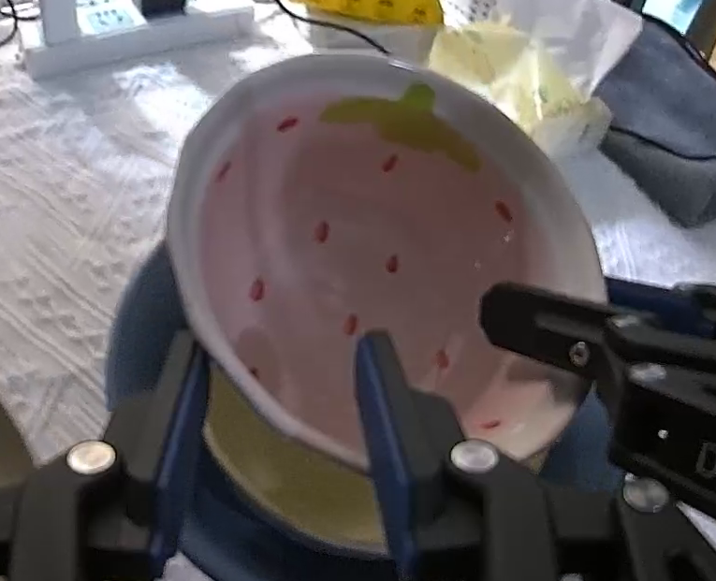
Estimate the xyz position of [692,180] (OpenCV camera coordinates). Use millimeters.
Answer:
(246, -70, 363)

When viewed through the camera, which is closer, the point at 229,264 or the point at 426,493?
the point at 426,493

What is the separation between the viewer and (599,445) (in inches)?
6.96

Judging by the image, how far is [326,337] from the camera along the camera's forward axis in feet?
0.575

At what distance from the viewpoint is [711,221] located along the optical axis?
383 mm

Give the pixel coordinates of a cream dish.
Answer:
(283,474)

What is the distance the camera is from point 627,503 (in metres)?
0.075

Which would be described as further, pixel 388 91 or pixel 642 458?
pixel 388 91

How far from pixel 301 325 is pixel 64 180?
0.656ft

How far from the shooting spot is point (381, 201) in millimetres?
187

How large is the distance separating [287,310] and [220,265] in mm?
29

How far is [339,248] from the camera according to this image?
18.5cm

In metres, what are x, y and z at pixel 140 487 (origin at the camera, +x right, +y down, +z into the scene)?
(-0.030, 0.029, 0.075)

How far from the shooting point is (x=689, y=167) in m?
0.371

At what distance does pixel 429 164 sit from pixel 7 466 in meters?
0.177

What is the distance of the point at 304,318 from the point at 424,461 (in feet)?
0.311

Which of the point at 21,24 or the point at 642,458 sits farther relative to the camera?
the point at 21,24

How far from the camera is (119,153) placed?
0.311m
